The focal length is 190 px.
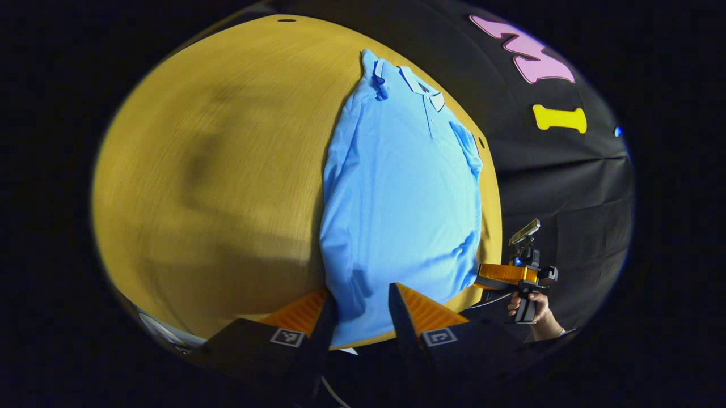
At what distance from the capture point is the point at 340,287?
119mm

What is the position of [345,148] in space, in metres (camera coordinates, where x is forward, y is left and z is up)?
(0.153, 0.015, 0.059)

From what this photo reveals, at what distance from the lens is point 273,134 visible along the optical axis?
0.120 metres

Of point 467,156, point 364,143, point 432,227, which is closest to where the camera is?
point 364,143

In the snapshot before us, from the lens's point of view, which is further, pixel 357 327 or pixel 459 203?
pixel 459 203

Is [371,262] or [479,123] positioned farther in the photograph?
[479,123]

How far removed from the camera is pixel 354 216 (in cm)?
14.8

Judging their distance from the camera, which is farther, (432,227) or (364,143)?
(432,227)

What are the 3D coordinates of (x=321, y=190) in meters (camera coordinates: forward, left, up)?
(0.138, 0.032, 0.015)

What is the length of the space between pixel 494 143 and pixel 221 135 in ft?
3.237

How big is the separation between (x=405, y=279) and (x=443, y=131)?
0.326 metres

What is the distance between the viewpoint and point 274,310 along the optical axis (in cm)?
9.6

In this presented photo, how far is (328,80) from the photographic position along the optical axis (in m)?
0.166

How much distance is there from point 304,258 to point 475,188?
393 mm

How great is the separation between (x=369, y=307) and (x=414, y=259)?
0.260 ft

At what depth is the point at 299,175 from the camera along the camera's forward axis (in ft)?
0.423

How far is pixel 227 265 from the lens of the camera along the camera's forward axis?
0.086 metres

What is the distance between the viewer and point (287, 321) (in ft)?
0.246

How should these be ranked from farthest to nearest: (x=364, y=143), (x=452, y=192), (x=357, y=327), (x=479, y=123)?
(x=479, y=123), (x=452, y=192), (x=364, y=143), (x=357, y=327)

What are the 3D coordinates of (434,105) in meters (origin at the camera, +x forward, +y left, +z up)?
(0.333, -0.165, 0.266)

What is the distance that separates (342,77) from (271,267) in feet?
0.842

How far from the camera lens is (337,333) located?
0.372 ft

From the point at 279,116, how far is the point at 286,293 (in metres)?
0.158
